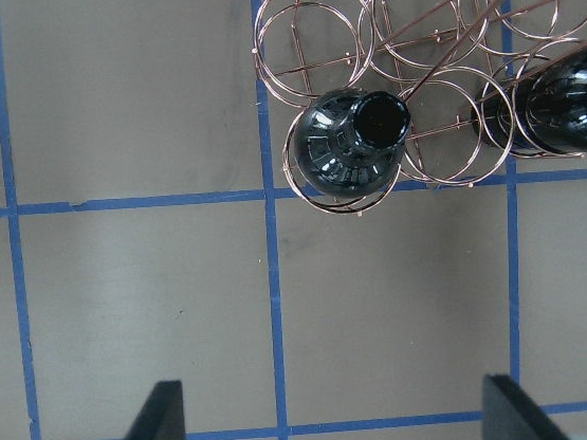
Question: Which of pixel x=77, y=193 and pixel x=380, y=122 is at the front, depth-wise?
[A] pixel x=380, y=122 [B] pixel x=77, y=193
Answer: A

Question: camera to pixel x=539, y=169 distance pls
[A] 82.7 cm [B] 47.4 cm
Answer: B

Question: In this picture, how far from the camera is pixel x=117, y=71?
[A] 192.7 cm [B] 397.2 cm [C] 93.5 cm [D] 45.3 cm
Answer: D

Question: Say the depth of pixel x=458, y=354.
[A] 34.6 cm [B] 49.3 cm
Answer: B

Question: Between pixel x=22, y=279 and pixel x=458, y=354, what's the distance?
[A] 24.1 cm [B] 140.6 cm [C] 78.0 cm [D] 43.3 cm
Answer: D

Question: Is pixel x=544, y=345 less than 20 cm from the camera?
[A] No [B] Yes
Answer: A

Question: Depth of pixel x=22, y=279 from the viewer?
[A] 26.1 cm [B] 85.8 cm [C] 47.3 cm
Answer: C

